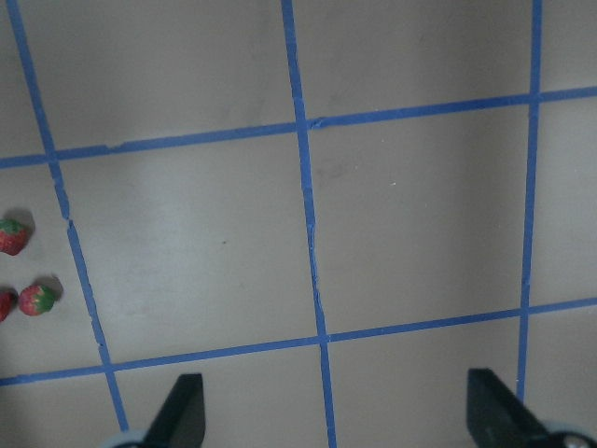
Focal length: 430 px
Operator: how much do i slide the jaws over and up or down so they're lined up on the strawberry located at x=13, y=232
(in centimeters)
Robot: 28.8 cm left and 2.5 cm up should do it.
Operator: how far away is the strawberry located at x=13, y=232 from the camera in this shot
(in centimeters)
Robot: Depth: 41.1 cm.
